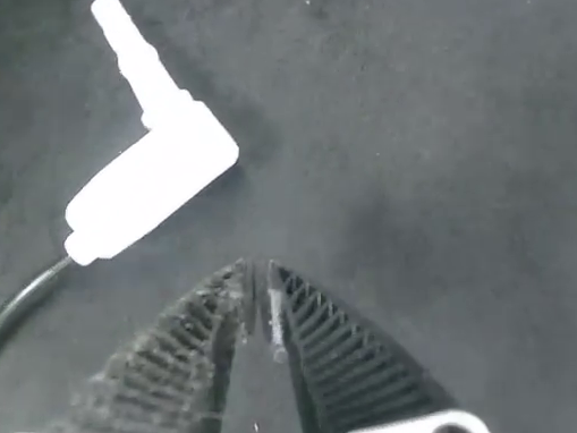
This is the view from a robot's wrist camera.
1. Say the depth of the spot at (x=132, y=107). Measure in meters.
The depth is 0.161 m.
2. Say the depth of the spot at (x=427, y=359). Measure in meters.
The depth is 0.197 m.
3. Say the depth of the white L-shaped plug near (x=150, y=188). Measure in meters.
The depth is 0.142 m.
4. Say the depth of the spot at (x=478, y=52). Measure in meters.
The depth is 0.178 m.
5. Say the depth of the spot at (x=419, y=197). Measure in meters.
The depth is 0.184 m.
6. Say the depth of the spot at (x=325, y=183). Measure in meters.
The depth is 0.177 m.
